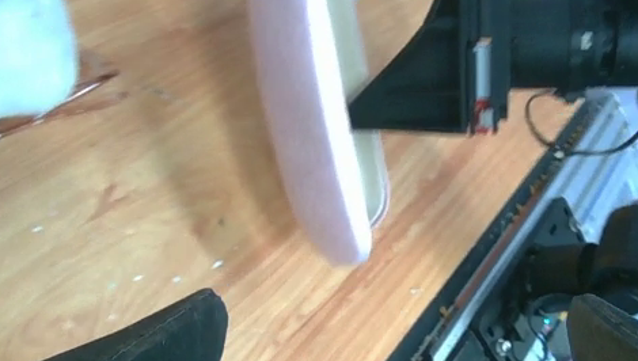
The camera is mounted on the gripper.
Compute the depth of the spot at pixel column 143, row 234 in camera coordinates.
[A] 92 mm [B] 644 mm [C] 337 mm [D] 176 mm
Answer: C
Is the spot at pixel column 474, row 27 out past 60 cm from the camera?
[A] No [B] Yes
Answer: A
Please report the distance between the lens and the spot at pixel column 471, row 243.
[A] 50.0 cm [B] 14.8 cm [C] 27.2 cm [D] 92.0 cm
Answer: A
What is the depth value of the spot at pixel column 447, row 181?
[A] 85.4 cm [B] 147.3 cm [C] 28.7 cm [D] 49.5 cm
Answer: D
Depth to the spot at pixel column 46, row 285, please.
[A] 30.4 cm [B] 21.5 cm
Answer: A
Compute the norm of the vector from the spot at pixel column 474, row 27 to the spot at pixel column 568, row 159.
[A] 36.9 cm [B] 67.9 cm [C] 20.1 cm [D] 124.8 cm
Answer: A
